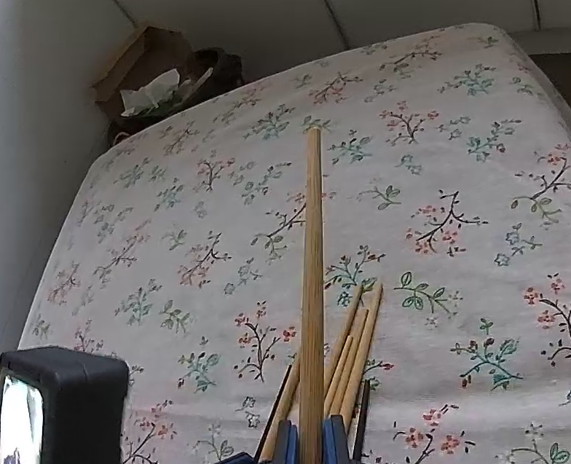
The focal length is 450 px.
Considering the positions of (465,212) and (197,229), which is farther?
(197,229)

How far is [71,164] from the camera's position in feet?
2.376

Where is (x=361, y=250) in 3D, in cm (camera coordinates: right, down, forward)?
(5.3, 1.3, 31.0)

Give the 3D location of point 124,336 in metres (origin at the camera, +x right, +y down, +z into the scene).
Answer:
(-0.144, 0.087, 0.374)

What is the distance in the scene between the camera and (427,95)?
378 millimetres

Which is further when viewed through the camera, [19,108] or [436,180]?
[19,108]

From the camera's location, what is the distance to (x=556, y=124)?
30.0 cm

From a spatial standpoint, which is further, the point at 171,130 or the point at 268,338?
the point at 171,130

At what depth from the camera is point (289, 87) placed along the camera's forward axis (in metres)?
0.482

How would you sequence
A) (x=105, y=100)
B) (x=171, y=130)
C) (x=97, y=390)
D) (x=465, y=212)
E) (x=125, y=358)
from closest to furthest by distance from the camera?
1. (x=97, y=390)
2. (x=465, y=212)
3. (x=125, y=358)
4. (x=171, y=130)
5. (x=105, y=100)

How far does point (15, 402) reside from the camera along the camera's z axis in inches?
5.53

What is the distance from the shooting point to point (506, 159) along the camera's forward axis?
11.75 inches

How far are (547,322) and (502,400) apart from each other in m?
0.052

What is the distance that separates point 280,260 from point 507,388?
0.189m

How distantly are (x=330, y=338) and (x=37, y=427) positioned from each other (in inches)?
7.60

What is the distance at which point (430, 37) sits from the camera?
0.438m

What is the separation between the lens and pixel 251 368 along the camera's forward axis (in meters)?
0.293

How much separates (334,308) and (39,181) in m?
0.591

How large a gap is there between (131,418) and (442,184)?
0.965 ft

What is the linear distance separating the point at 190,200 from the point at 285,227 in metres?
0.132

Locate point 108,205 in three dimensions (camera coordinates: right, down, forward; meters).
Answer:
(-0.218, -0.039, 0.528)

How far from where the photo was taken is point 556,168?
0.273 metres

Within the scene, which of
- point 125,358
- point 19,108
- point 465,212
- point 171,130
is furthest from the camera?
point 19,108
